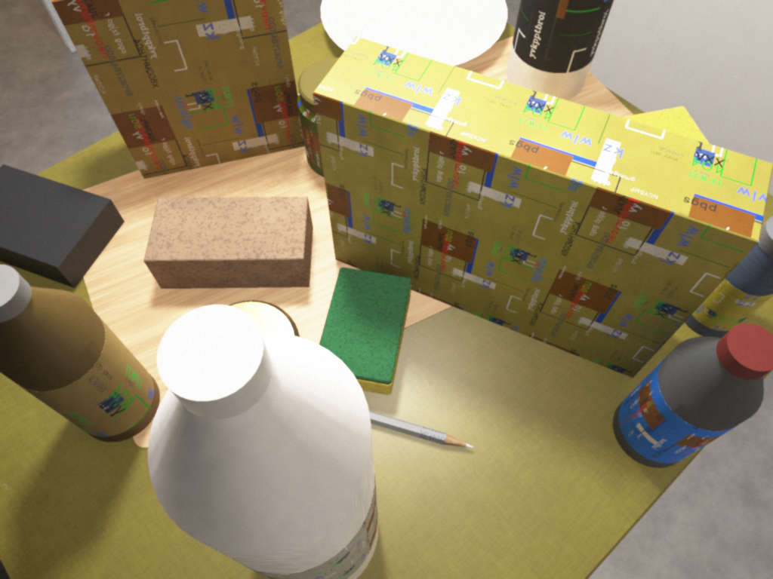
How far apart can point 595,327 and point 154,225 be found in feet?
1.229

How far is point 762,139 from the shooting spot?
3.089 ft

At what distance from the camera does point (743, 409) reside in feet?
1.192

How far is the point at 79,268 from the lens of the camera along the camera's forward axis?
539 millimetres

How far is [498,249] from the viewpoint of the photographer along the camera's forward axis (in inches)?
17.13

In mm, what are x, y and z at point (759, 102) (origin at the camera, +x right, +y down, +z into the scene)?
(564, -283, 911)

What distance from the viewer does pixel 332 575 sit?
0.339 metres

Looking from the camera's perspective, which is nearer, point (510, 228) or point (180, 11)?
point (510, 228)

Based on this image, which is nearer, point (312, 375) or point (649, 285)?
point (312, 375)

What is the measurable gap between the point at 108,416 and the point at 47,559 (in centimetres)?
11.1

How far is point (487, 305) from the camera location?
50.5cm

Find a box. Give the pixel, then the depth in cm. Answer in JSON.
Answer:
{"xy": [530, 203], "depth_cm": 38.3}

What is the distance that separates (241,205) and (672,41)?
794mm

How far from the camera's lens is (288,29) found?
6.110 ft

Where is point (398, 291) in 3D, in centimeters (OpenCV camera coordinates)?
(1.0, 0.2, 50.5)

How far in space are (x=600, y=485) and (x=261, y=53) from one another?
449 millimetres

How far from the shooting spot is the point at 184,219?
522mm

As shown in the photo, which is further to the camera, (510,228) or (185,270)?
(185,270)
